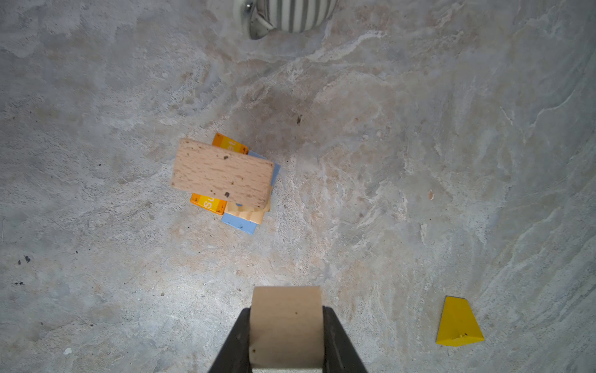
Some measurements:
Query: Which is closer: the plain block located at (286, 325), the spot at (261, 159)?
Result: the plain block located at (286, 325)
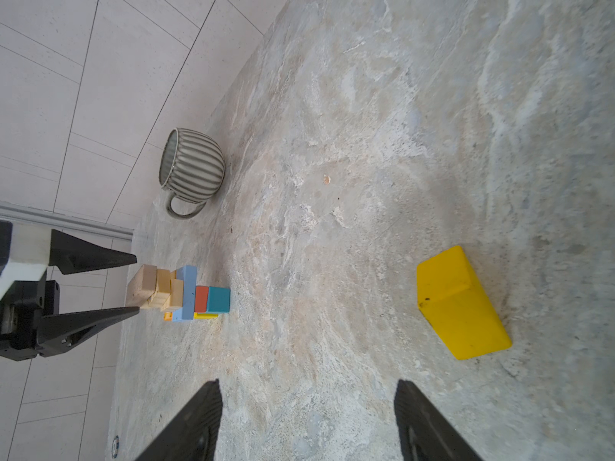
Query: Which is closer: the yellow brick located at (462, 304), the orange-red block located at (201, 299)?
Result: the yellow brick
